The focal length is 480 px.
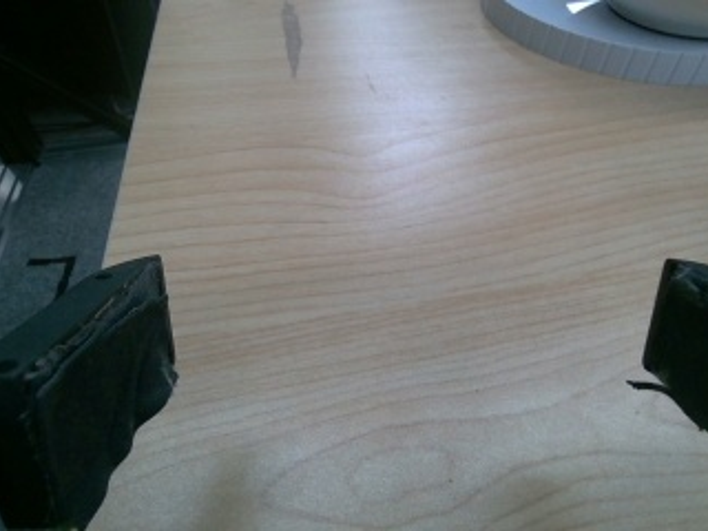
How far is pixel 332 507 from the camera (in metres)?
0.105

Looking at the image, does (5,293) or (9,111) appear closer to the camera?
(5,293)

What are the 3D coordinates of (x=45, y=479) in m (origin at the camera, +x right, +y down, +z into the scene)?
(-0.037, 0.026, 0.057)

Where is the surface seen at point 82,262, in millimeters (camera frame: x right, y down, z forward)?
(-613, -8, 1088)

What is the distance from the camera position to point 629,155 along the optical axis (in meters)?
0.189

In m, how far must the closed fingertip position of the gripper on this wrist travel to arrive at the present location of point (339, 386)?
0.030

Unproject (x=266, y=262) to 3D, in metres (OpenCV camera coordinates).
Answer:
(-0.028, -0.001, 0.153)

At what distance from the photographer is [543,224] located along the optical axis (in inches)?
6.44

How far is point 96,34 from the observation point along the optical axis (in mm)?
1225

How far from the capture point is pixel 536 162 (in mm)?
186

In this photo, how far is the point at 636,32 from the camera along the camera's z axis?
0.232 m

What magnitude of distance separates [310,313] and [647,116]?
0.175 metres

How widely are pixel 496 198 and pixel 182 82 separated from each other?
0.155 m

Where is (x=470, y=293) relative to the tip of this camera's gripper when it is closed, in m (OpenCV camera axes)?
(0.024, 0.001, 0.031)

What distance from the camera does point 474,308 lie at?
14.1 centimetres

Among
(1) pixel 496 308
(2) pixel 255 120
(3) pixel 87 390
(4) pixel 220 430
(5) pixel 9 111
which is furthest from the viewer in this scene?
(5) pixel 9 111

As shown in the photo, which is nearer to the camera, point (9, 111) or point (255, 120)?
point (255, 120)

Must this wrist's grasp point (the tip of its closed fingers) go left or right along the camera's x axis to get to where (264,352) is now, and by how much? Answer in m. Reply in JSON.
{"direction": "left", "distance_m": 0.035}

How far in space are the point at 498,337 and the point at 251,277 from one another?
0.248ft

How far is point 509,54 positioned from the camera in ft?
0.803

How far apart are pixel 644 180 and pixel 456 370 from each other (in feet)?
0.376

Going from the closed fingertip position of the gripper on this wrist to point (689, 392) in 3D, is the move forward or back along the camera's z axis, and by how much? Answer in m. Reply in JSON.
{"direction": "back", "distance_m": 0.034}

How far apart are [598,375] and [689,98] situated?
0.543 feet

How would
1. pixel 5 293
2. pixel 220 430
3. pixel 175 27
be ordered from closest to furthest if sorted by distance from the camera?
pixel 220 430
pixel 175 27
pixel 5 293

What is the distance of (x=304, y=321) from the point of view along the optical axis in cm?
13.7

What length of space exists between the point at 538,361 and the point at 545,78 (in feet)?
0.519

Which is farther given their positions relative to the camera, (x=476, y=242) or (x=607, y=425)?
(x=476, y=242)
